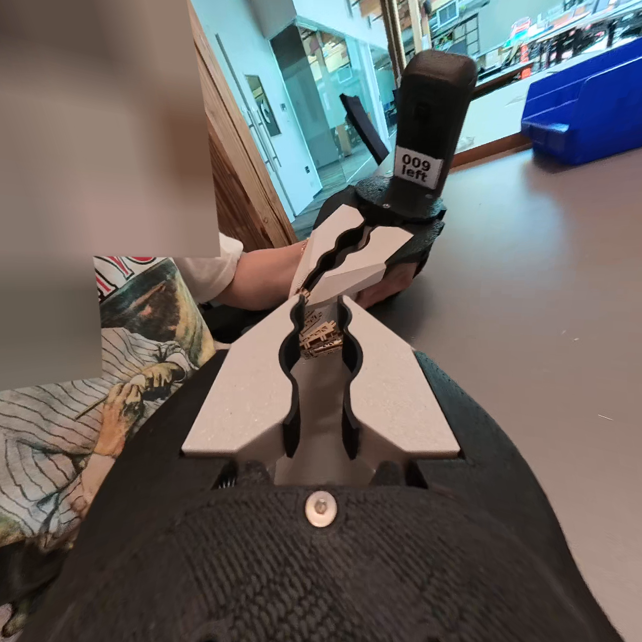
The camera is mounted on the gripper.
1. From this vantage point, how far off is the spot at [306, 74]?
4.48 metres.
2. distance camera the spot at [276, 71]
4.32 metres.
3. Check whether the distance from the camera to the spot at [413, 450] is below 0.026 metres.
Nope.
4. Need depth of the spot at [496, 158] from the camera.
0.55 metres.
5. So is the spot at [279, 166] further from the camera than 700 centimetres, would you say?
Nope.
